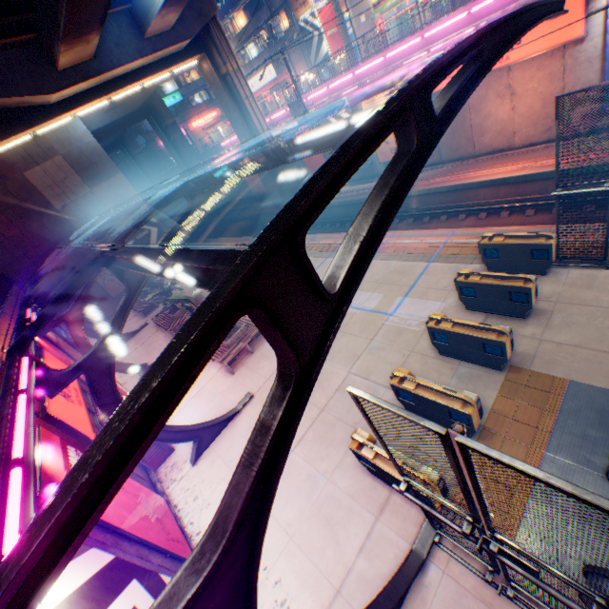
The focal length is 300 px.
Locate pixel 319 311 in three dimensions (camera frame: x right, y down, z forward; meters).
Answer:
(0.15, 0.07, 3.10)

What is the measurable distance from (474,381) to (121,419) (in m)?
8.41

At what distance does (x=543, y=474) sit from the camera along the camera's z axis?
2.22 m

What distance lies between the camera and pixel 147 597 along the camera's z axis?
16.4ft

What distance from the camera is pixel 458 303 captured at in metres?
10.4

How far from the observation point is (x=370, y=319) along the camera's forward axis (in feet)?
38.5

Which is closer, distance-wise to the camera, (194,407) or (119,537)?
(119,537)

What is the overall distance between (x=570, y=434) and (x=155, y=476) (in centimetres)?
1187

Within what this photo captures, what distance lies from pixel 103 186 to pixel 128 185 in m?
2.02

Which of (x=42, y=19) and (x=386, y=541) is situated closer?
(x=386, y=541)

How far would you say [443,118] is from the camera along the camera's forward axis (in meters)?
4.13

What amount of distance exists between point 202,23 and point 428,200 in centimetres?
1889

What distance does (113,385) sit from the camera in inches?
328

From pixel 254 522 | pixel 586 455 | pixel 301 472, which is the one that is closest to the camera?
pixel 254 522

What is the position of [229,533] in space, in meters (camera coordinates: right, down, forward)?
(-0.65, 2.00, 2.66)

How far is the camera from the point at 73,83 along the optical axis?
53.8 feet

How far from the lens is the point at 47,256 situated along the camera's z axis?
24.5 metres

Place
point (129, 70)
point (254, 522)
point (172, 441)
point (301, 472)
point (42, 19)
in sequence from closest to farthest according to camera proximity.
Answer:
point (254, 522)
point (301, 472)
point (172, 441)
point (42, 19)
point (129, 70)

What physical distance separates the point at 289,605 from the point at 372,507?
8.30 ft

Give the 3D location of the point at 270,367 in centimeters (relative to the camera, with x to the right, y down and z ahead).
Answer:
(-136, 254, 1224)

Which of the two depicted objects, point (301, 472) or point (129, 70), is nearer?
point (301, 472)

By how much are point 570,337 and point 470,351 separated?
2429mm

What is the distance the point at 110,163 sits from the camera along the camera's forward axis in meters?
26.3
